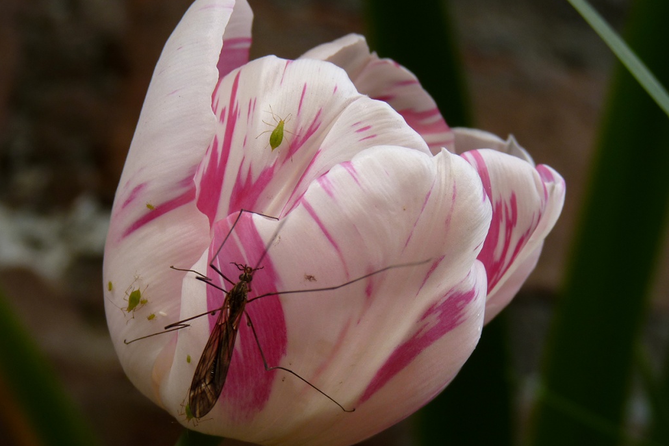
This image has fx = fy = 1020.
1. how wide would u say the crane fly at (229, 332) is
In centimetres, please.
2.8
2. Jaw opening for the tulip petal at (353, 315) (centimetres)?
4.5
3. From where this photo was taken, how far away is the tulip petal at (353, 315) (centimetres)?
12.6
